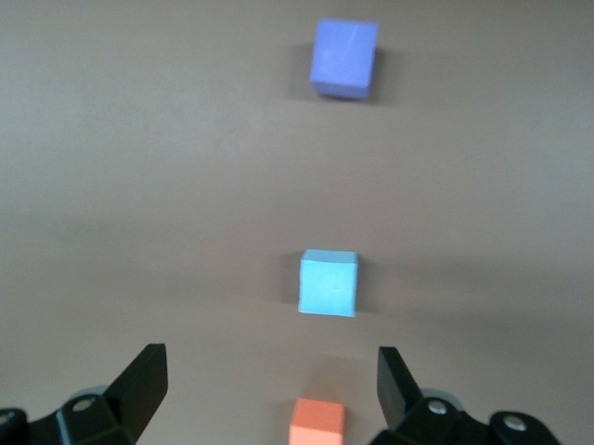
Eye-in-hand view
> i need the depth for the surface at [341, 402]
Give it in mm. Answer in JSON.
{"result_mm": 474}
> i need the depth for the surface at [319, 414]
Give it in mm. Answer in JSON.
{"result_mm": 450}
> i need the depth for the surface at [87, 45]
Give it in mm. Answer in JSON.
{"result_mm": 458}
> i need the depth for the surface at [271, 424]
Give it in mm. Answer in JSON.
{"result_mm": 492}
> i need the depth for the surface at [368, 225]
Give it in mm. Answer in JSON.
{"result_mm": 439}
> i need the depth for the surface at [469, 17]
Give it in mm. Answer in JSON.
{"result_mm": 393}
